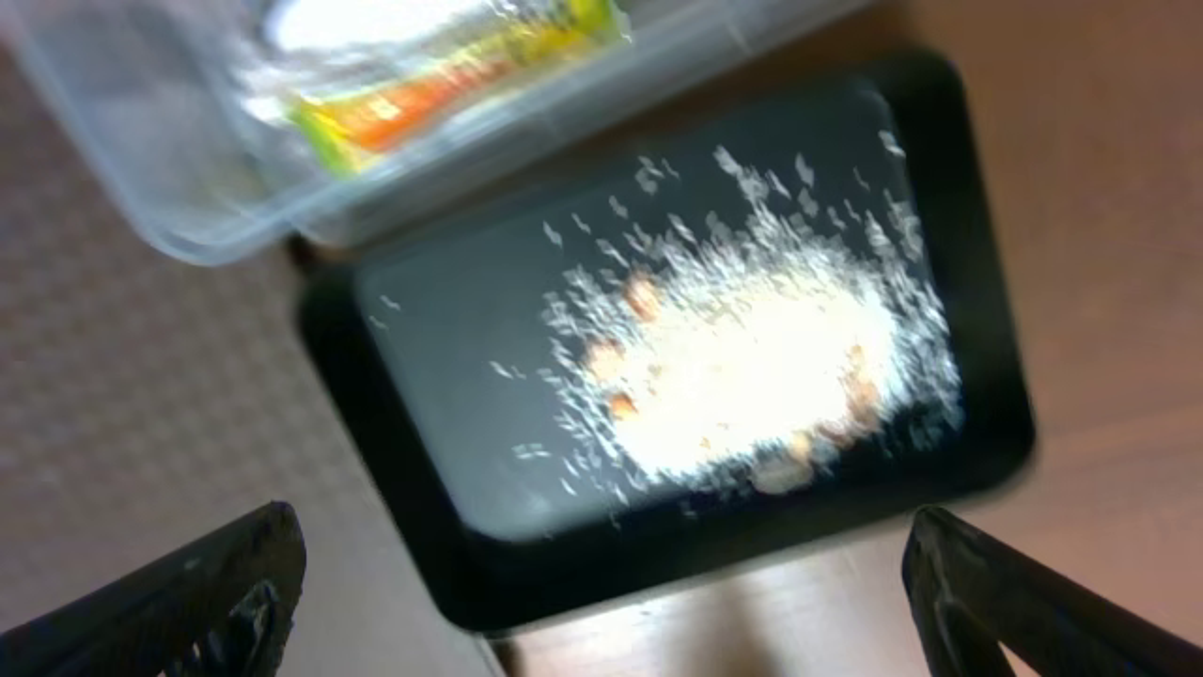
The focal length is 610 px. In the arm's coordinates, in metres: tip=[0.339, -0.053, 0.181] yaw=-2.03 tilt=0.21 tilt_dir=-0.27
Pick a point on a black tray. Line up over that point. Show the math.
Black tray: pixel (532, 546)
Spot straight below the gripper: (615, 320)
Gap right in the picture ≈ -0.041 m
Gap up in the picture ≈ -0.122 m
Picture right, in the arm's axes = (cos(yaw), sin(yaw)) = (cos(-2.03), sin(-2.03)) = (-0.443, -0.896)
Picture up, in the arm's axes = (-sin(yaw), cos(yaw)) = (0.896, -0.443)
Move = gap right × picture right + gap up × picture up = -0.041 × (-0.443, -0.896) + (-0.122) × (0.896, -0.443) = (-0.091, 0.091) m
New position = tip + move = (0.339, -0.053) + (-0.091, 0.091) = (0.248, 0.038) m
Length of the move = √((-0.091)² + 0.091²) = 0.129 m
Lined up before moving (within 0.02 m)? 0.129 ≥ 0.02, so no
